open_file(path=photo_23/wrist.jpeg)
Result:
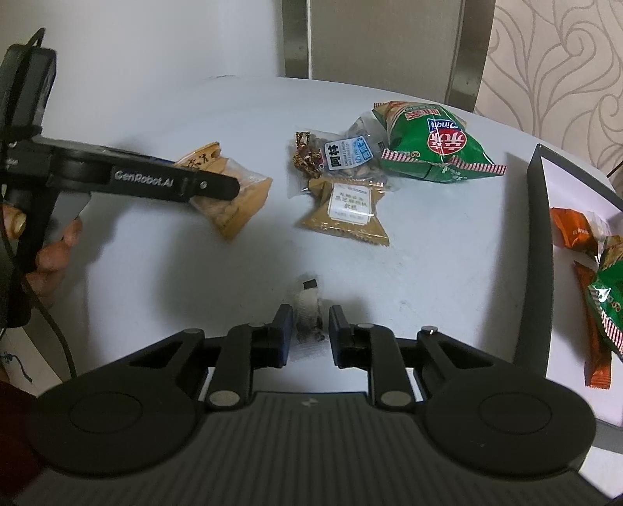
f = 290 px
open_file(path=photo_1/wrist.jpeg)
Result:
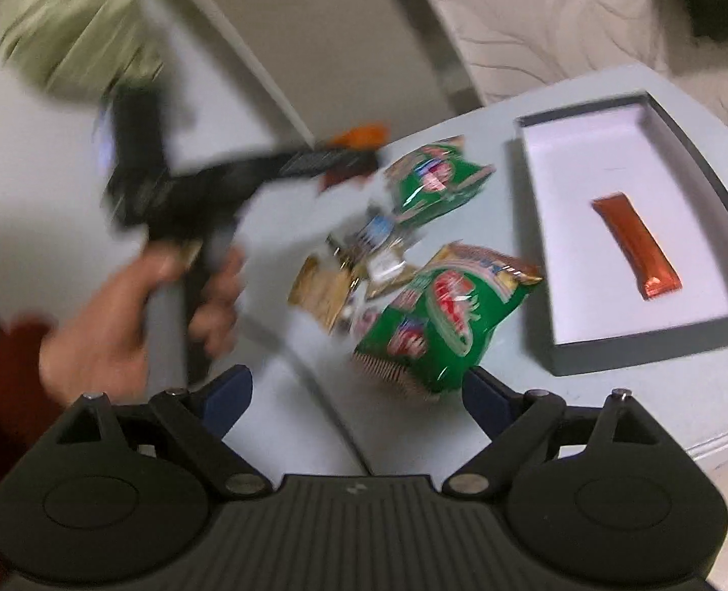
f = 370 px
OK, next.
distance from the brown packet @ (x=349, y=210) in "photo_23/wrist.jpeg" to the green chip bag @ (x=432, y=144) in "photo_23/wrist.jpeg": 102 mm
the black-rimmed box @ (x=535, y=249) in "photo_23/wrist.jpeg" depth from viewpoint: 194 mm
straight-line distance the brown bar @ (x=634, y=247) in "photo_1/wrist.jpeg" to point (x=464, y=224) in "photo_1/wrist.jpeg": 180 mm
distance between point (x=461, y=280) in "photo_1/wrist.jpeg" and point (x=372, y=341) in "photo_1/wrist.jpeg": 87 mm
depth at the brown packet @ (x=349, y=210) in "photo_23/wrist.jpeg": 200 mm
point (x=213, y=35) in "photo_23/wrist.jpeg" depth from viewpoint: 503 mm
